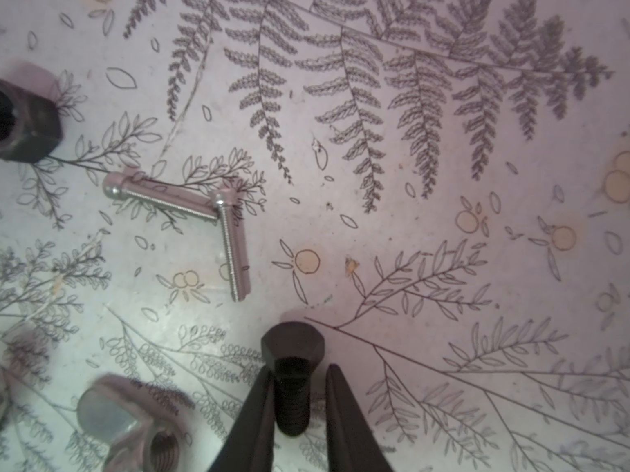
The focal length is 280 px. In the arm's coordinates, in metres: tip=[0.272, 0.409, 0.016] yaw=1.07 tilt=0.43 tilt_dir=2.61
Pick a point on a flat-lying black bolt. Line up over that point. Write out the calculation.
Flat-lying black bolt: at (292, 356)
Where the gripper would land: (302, 384)
Error right in the picture ≈ -0.003 m
Error up in the picture ≈ 0.013 m
Picture right, in the arm's axes = (cos(yaw), sin(yaw)) = (cos(1.07), sin(1.07)) = (0.480, 0.877)
Picture up, in the arm's axes = (-sin(yaw), cos(yaw)) = (-0.877, 0.480)
Move = error right * picture right + error up * picture up = -0.003 * (0.480, 0.877) + 0.013 * (-0.877, 0.480) = (-0.013, 0.004) m
Target = tip + move = (0.272, 0.409) + (-0.013, 0.004) = (0.259, 0.413) m
Length of the move = sqrt((-0.013)^2 + 0.004^2) = 0.014 m
Lined up already (within 0.02 m)? 0.014 < 0.02, so yes
